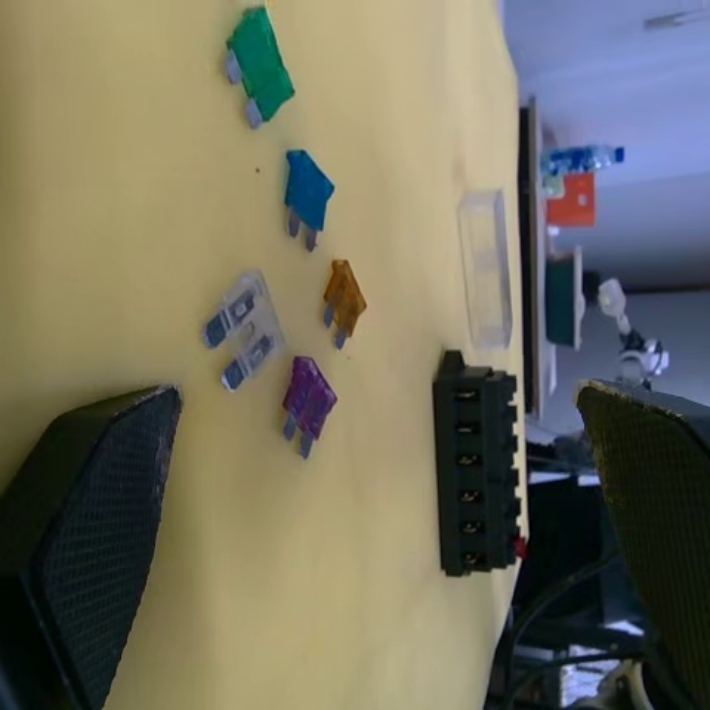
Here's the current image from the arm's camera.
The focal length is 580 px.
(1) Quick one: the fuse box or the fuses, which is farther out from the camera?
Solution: The fuse box
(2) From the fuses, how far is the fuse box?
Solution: 6.0 in
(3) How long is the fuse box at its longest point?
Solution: 3.8 in
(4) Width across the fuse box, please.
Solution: 1.4 in
